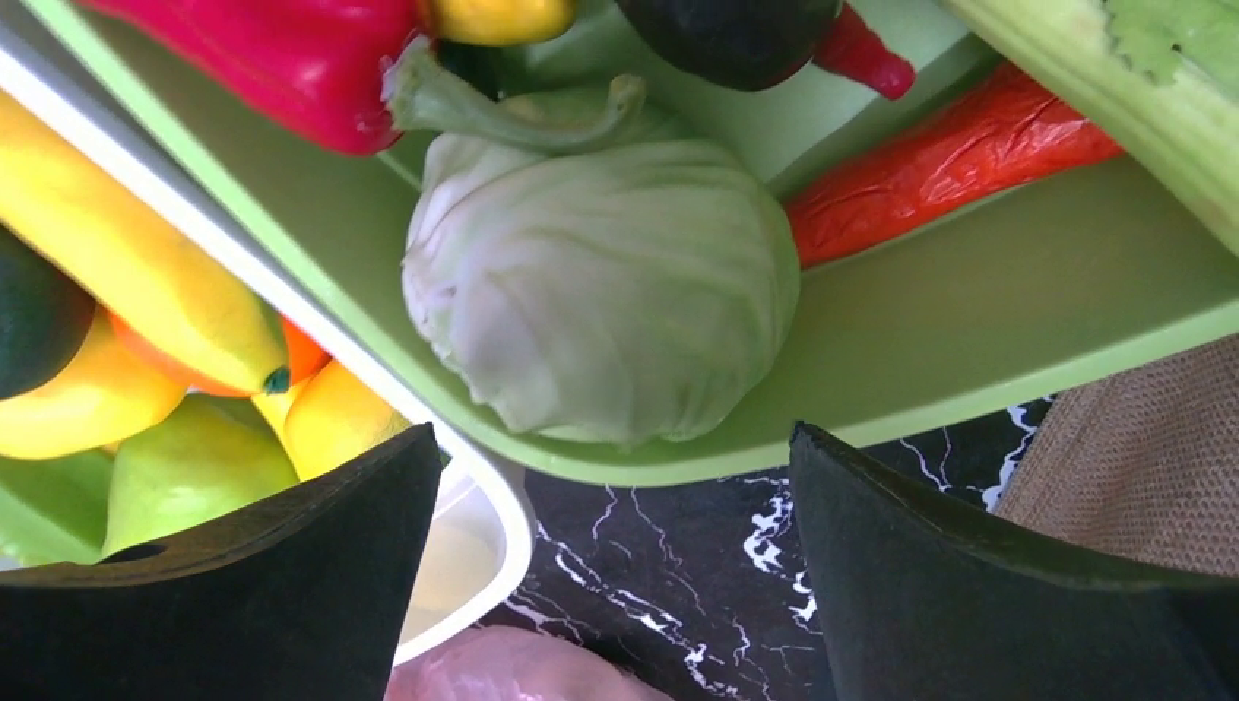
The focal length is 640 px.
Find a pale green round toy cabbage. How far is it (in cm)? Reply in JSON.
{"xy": [604, 269], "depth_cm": 12.6}
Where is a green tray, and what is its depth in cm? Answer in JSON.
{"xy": [1068, 284], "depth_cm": 15.0}
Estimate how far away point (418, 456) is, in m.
0.133
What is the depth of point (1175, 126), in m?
0.115
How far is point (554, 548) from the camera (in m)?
0.337
